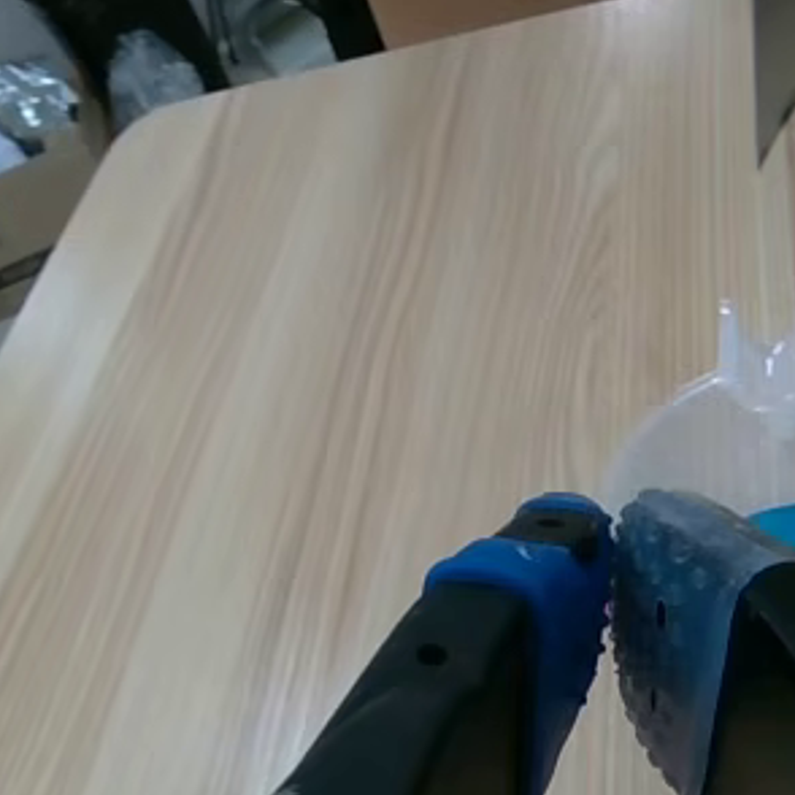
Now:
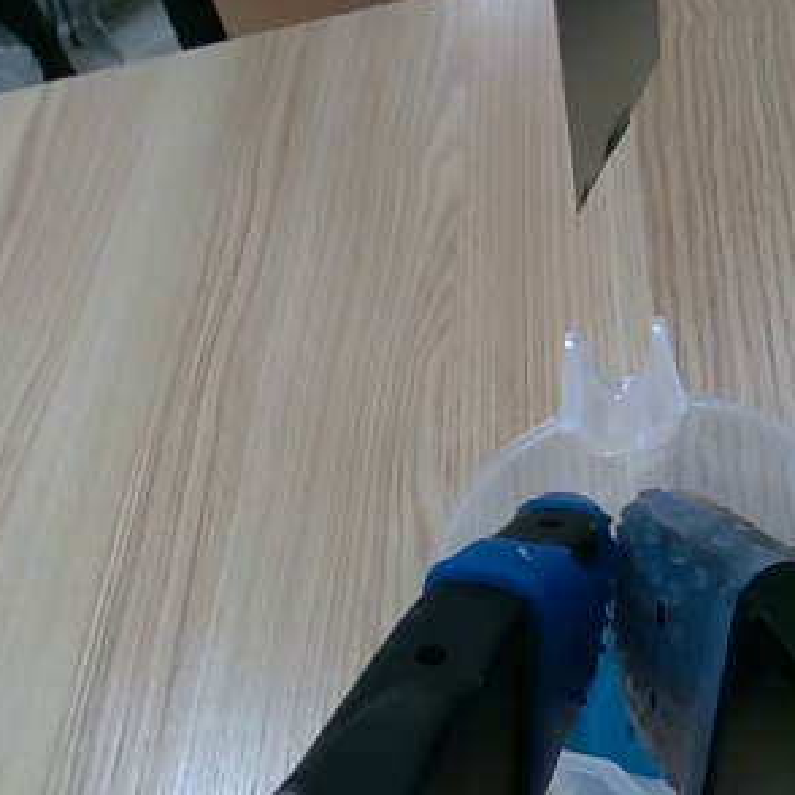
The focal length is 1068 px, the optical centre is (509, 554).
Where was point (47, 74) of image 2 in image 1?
[209, 87]
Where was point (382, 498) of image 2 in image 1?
[536, 462]
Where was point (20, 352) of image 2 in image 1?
[206, 329]
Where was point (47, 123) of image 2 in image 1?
[231, 124]
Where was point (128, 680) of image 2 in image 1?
[302, 616]
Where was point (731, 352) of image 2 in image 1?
out of view
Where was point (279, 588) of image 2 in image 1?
[440, 539]
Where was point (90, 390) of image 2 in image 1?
[269, 363]
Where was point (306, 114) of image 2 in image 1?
[470, 116]
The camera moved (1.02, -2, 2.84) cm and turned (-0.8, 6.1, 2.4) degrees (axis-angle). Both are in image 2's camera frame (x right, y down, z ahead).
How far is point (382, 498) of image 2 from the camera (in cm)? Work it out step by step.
Match in image 1: (536, 462)
Lens distortion: small
Without the rotation = (536, 462) rotated by (0.8, -6.1, -2.4) degrees = (418, 448)
Shift in y = 448 - 498 = -50 px
Pixels from centre = 448 - 554 = -106 px
Depth = (focal length * move down - pixels from centre * move ahead) / shift = (1068 * (-2) - (-106) * 2.84) / (-50) = (-2136 - (-301.04)) / (-50) = -1834.96 / (-50) = 36.7 cm
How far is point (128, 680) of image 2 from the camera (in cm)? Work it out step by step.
Match in image 1: (302, 616)
Lens distortion: small
Without the rotation = (302, 616) rotated by (0.8, -6.1, -2.4) degrees = (184, 614)
Shift in y = 614 - 680 = -66 px
Pixels from centre = 614 - 554 = 60 px
Depth = (focal length * move down - pixels from centre * move ahead) / shift = (1068 * (-2) - 60 * 2.84) / (-66) = (-2136 - 170.4) / (-66) = -2306.4 / (-66) = 34.9 cm
